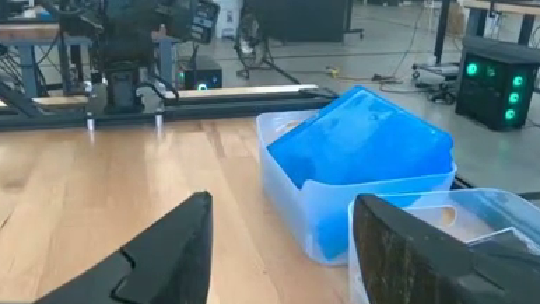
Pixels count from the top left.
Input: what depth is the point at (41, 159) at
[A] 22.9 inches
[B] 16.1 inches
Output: A
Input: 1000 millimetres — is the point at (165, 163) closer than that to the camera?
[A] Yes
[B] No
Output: A
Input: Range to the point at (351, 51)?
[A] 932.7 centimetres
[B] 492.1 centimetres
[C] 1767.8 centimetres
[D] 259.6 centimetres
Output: B
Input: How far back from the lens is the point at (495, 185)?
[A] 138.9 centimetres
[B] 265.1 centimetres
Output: B
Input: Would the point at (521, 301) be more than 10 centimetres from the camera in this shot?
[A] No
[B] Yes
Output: A
